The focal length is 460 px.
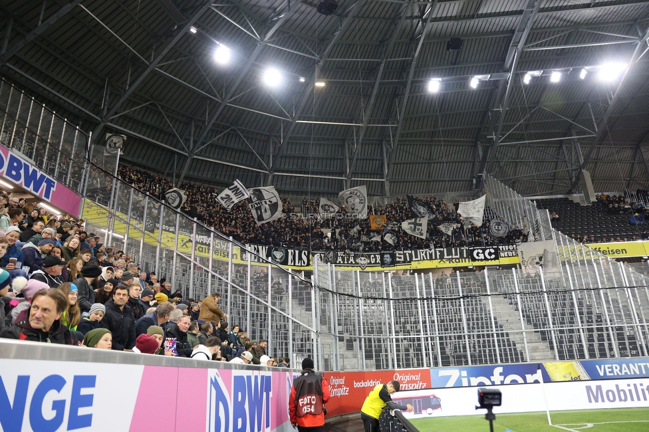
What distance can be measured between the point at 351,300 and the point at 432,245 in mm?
14343

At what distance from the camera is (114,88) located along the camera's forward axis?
24.0 metres

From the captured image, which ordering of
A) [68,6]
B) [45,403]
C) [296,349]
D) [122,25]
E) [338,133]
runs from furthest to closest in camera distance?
[338,133] → [122,25] → [68,6] → [296,349] → [45,403]

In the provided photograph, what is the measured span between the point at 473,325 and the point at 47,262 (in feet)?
47.0

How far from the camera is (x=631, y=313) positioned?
56.6ft

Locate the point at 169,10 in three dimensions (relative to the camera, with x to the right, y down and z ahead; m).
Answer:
(-7.21, -9.53, 21.50)

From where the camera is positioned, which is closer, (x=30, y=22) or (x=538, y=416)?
(x=538, y=416)

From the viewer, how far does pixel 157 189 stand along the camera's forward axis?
25.9 meters

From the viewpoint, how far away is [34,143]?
39.5 ft

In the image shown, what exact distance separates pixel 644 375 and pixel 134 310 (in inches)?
657

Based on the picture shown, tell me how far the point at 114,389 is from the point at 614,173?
142 feet

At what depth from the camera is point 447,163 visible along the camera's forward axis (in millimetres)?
35750

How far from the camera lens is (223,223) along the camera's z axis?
26500 mm

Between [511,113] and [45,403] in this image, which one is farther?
[511,113]

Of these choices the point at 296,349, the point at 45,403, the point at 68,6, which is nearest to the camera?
the point at 45,403

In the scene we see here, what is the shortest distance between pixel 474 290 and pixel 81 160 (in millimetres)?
13962

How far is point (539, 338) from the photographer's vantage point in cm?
1661

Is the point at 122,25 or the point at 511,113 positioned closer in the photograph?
the point at 122,25

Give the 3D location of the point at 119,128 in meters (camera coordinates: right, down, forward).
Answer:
(-10.75, -4.58, 24.25)

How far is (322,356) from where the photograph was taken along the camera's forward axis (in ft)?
44.7

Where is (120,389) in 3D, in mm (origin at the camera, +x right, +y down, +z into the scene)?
(-1066, 909, 2420)

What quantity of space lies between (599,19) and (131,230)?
28814 mm

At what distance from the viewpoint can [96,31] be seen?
2088cm
